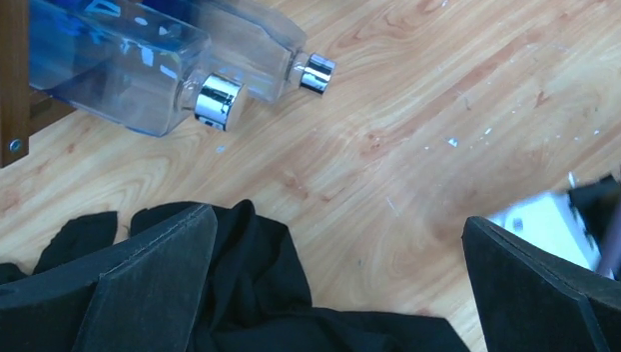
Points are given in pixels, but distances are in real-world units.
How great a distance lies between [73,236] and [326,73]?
0.850 feet

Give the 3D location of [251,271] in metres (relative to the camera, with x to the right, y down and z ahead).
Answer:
(-0.049, 0.080, 0.367)

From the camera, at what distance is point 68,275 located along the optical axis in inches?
3.51

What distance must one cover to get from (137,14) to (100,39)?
0.050 m

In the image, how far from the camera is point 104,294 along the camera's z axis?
0.085 metres

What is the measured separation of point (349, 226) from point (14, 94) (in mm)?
279

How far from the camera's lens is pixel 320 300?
0.399 metres

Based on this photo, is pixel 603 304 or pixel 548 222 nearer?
pixel 603 304

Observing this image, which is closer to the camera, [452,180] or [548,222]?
[548,222]

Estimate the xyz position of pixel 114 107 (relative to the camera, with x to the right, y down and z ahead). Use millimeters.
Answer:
(-119, -42, 268)

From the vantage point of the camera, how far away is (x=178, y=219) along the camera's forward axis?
5.12 inches

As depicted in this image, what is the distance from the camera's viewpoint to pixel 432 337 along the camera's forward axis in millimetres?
391

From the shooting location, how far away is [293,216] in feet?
1.351

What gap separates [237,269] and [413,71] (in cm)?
26.9

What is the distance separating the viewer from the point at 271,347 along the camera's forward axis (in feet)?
1.056

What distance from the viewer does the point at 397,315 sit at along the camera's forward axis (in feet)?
1.297

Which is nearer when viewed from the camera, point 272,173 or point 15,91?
point 15,91

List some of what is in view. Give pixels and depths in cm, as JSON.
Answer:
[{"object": "dark brown lattice wine rack", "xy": [0, 42], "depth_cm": 21.3}]
